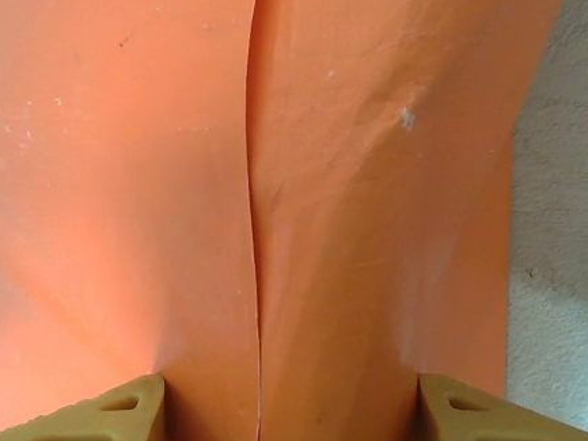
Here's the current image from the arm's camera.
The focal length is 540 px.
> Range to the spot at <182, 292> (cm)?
8.3cm
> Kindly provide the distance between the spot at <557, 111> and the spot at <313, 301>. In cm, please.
6.7cm
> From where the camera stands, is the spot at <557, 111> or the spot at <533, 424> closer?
the spot at <533, 424>
